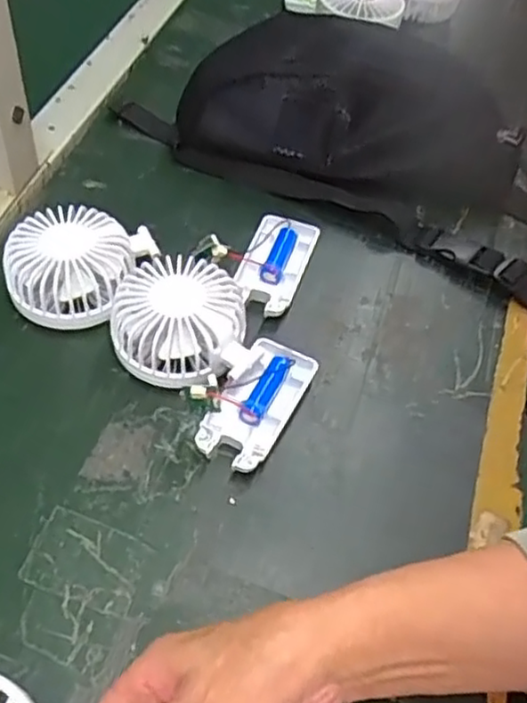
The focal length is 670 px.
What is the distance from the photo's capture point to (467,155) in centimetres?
55.3

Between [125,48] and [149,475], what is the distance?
0.456 meters

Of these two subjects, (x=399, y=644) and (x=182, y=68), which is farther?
(x=182, y=68)

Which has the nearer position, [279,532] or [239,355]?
[279,532]

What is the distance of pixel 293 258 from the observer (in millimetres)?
510

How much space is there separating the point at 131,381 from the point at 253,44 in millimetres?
281

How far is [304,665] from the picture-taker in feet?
0.867

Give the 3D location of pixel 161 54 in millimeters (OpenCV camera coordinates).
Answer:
(-99, -288, 663)

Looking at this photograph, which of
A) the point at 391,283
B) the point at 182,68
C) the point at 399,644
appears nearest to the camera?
the point at 399,644

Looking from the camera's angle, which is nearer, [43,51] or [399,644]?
[399,644]

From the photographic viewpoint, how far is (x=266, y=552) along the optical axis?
14.70 inches

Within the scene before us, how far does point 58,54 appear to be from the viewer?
3.450 ft

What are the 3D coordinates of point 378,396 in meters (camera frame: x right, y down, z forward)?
(0.076, 0.030, 0.445)

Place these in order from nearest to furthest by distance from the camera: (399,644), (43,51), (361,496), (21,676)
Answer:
(399,644), (21,676), (361,496), (43,51)

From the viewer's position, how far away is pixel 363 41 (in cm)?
53.1

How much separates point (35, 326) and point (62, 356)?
0.032 m

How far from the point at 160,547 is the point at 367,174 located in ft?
1.133

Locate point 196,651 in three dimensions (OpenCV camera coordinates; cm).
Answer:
(-2.8, 12.6, 27.6)

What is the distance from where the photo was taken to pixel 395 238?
1.749ft

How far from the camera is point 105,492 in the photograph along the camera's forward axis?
387mm

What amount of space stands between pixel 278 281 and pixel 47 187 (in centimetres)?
21.4

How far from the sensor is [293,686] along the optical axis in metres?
0.261

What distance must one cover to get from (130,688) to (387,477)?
195mm
